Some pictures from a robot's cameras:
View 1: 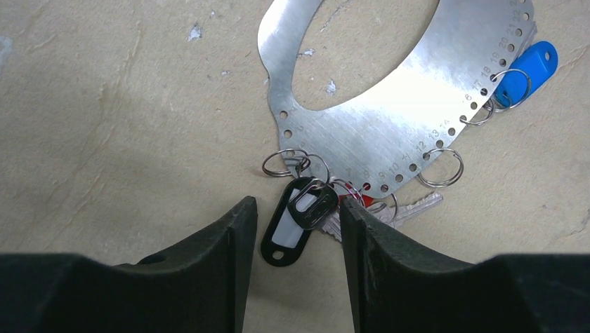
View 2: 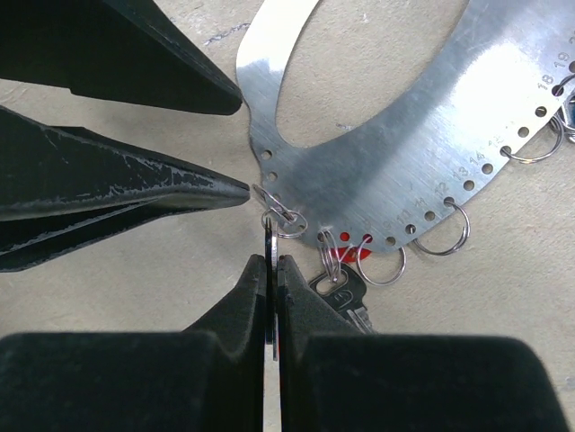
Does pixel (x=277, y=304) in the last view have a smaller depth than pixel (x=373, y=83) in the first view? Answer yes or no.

yes

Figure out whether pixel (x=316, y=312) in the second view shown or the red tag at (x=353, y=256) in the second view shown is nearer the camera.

pixel (x=316, y=312) in the second view shown

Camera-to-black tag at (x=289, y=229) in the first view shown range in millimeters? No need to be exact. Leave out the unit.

153

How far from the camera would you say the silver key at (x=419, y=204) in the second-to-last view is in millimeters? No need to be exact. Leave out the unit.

168

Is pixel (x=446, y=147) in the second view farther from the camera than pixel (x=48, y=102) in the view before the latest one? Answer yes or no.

yes

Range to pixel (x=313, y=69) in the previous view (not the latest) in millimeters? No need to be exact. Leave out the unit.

155

